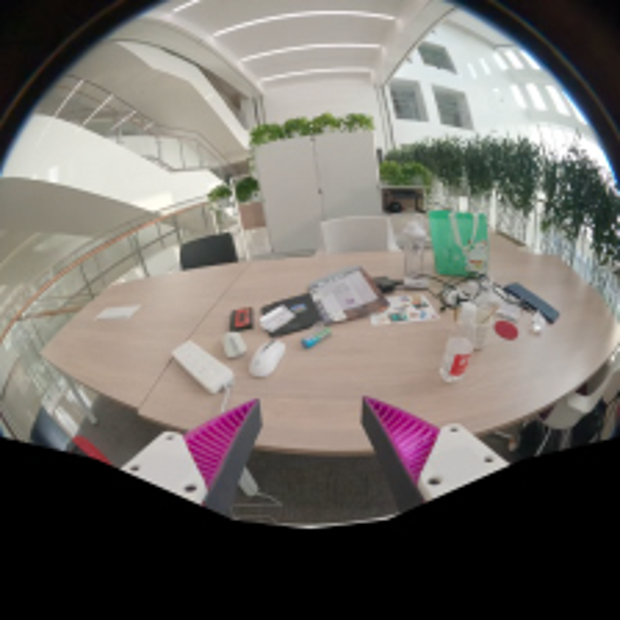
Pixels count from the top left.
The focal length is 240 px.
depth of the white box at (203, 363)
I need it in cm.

54.3 centimeters.

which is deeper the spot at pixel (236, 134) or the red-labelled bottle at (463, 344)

I'd go with the spot at pixel (236, 134).

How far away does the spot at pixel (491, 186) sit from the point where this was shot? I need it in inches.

It's roughly 89.7 inches from the lens.

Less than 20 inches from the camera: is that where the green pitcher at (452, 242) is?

No

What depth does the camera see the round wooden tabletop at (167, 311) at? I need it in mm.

878 millimeters, roughly.

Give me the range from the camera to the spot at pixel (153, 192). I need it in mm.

Estimated at 2829 millimeters.

